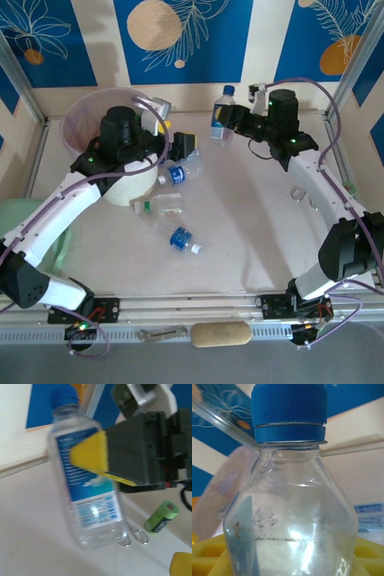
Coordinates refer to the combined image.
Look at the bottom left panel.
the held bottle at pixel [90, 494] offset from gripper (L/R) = Right by 19 millimetres.
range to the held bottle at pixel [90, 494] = 187 millimetres.
